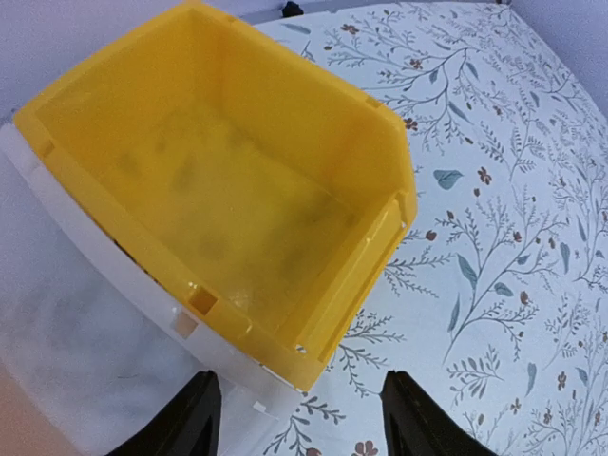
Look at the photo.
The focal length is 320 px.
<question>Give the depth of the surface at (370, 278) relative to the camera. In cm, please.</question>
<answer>15.7 cm</answer>
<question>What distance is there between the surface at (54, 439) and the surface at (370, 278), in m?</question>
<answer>0.200 m</answer>
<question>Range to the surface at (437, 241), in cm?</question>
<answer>21.6 cm</answer>
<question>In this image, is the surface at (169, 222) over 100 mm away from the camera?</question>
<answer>Yes</answer>
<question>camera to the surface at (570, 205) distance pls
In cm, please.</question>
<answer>27.6 cm</answer>
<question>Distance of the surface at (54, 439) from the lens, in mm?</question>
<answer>115 mm</answer>
